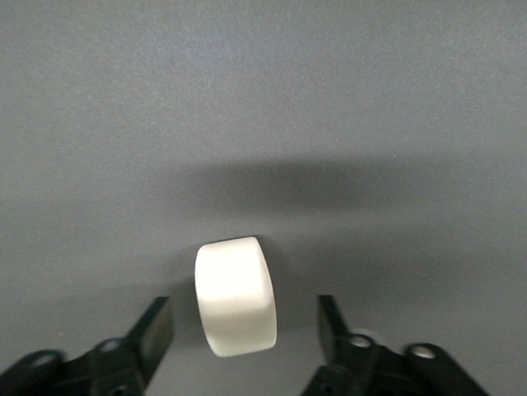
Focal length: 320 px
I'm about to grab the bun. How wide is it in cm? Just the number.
3.5
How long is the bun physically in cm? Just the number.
5.6
